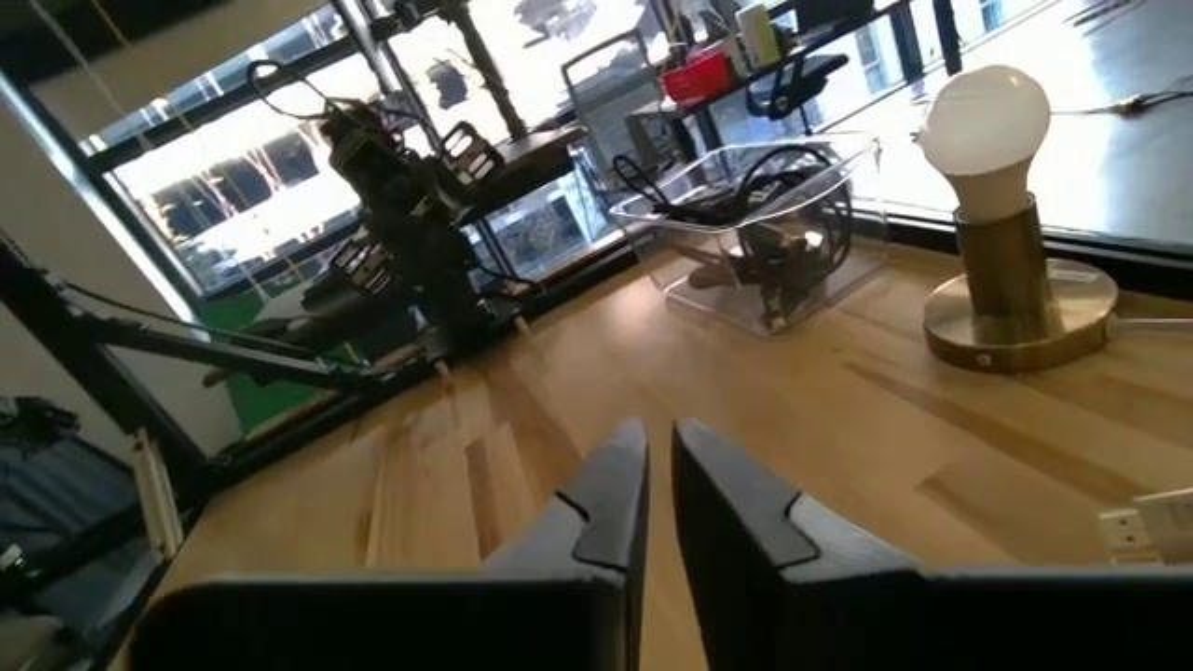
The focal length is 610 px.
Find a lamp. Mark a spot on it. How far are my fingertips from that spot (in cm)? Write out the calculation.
Where the fingertips would meet: at (667, 440), depth ≈ 10.9 cm
Lamp: at (1016, 317), depth ≈ 33.7 cm
Forward = object depth − fingertip depth = 33.7 − 10.9 = 22.8 cm
Right of the fingertips ≈ 21.9 cm
Down from the fingertips ≈ -3.0 cm
Straight-line distance = √(forward² + right² + down²) = √(22.8² + 21.9² + (-3.0)²) = 31.8 cm
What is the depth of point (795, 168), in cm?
52.3
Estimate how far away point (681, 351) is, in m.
0.512
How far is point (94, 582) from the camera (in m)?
0.645
